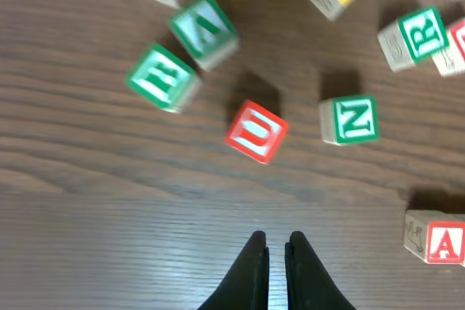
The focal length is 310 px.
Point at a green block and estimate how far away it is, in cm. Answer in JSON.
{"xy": [420, 25], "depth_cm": 19.8}
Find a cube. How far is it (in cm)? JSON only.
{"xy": [163, 79], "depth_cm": 18.1}
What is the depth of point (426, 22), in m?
0.198
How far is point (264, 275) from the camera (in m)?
0.074
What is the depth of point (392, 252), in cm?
23.7
